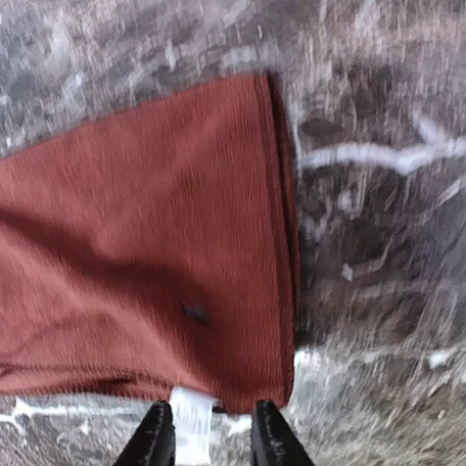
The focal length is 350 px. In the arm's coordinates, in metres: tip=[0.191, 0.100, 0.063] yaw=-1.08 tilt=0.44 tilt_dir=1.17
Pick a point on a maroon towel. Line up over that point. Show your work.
Maroon towel: pixel (117, 260)
Spot straight below the gripper: (246, 349)
Gap right in the picture: about -0.060 m
Gap up in the picture: about 0.036 m
Picture right, in the arm's axes = (cos(yaw), sin(yaw)) = (cos(-1.08), sin(-1.08)) = (0.471, -0.882)
Picture up, in the arm's axes = (-sin(yaw), cos(yaw)) = (0.882, 0.471)
Move = gap right * picture right + gap up * picture up = -0.060 * (0.471, -0.882) + 0.036 * (0.882, 0.471) = (0.003, 0.070) m
Target = tip + move = (0.191, 0.100) + (0.003, 0.070) = (0.194, 0.170) m
Distance to move = sqrt(0.003^2 + 0.070^2) = 0.070 m
Already lined up (within 0.02 m)? 0.070 >= 0.02, so no
